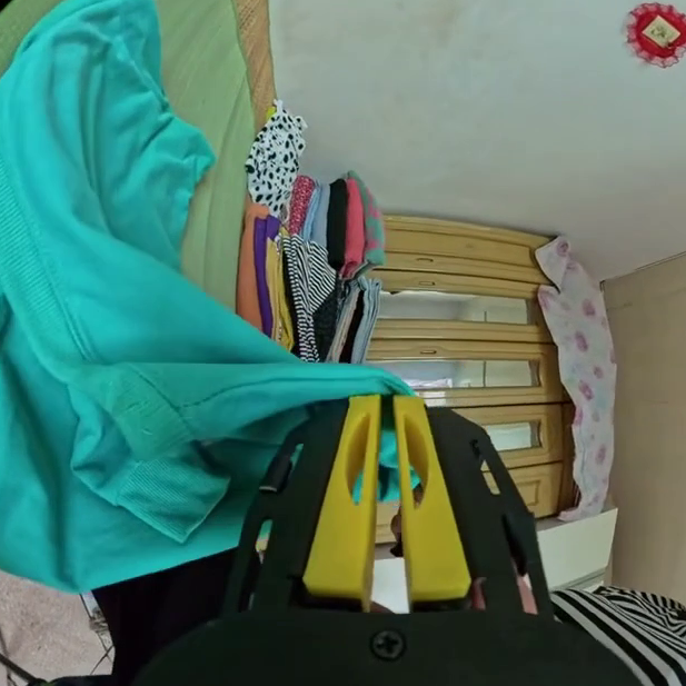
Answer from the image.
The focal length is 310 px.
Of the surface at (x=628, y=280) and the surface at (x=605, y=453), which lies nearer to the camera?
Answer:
The surface at (x=605, y=453).
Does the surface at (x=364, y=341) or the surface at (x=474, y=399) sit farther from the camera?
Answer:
The surface at (x=474, y=399).
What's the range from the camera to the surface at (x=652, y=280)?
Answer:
Roughly 6.7 feet.
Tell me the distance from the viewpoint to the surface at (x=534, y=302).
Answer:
Roughly 6.7 feet.
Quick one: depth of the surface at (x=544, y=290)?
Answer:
Roughly 6.6 feet.
